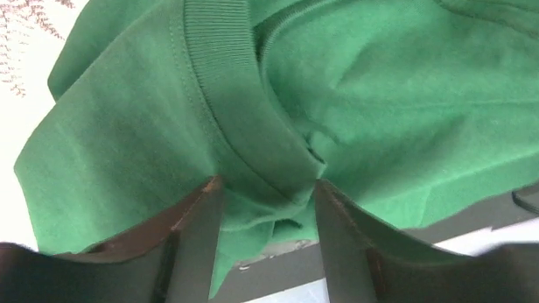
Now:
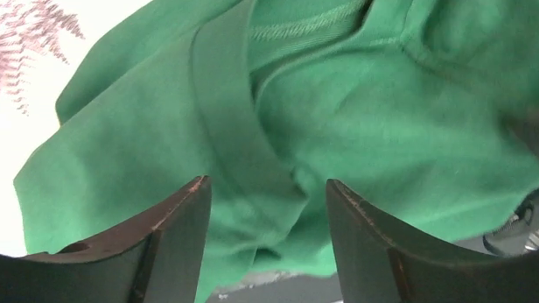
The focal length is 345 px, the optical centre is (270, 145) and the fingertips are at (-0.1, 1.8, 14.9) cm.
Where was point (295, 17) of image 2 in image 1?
out of view
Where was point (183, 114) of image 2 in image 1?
[181, 80]
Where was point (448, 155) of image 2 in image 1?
[483, 105]
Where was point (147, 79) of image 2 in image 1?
[139, 43]
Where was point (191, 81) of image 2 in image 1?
[189, 41]
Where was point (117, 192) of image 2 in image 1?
[119, 171]
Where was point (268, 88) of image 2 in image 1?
[276, 42]
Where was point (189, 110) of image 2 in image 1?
[187, 75]
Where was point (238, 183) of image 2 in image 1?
[247, 158]
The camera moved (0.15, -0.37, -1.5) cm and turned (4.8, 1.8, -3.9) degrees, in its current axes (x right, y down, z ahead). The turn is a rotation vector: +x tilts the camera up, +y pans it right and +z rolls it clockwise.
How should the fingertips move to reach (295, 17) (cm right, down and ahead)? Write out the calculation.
In image 1: out of view, so can't triangulate
Estimated depth ≈ 15.2 cm
Right of the camera = (x - centre x) * depth / focal length = (295 - 270) * 15.2 / 345 = 1.1 cm
Down from the camera = (y - centre y) * depth / focal length = (17 - 145) * 15.2 / 345 = -5.6 cm
Offset = (right, down, depth) - fingertips = (1.1, -5.6, 15.2) - (-0.1, 1.8, 14.9) = (1.2, -7.4, 0.3) cm
If I closed now, would that point be between the fingertips? no
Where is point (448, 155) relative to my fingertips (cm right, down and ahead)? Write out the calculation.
In image 1: (483, 105)
Lens distortion: small
With the camera's turn undone = (483, 105) rotated by (-4.8, -1.8, 3.9) degrees = (469, 148)
Shift in x = 469 - 448 = 21 px
Pixels from centre = 469 - 270 = 199 px
Depth = (focal length * move right - pixels from centre * move ahead) / shift = (345 * 0.15 - 199 * (-1.5)) / 21 = (51.75 - (-298.5)) / 21 = 350.25 / 21 = 16.7 cm
Right of the camera = (x - centre x) * depth / focal length = (448 - 270) * 16.7 / 345 = 8.6 cm
Down from the camera = (y - centre y) * depth / focal length = (155 - 145) * 16.7 / 345 = 0.5 cm
Offset = (right, down, depth) - fingertips = (8.6, 0.5, 16.7) - (-0.1, 1.8, 14.9) = (8.7, -1.3, 1.8) cm
If I closed now, would that point be between the fingertips? no
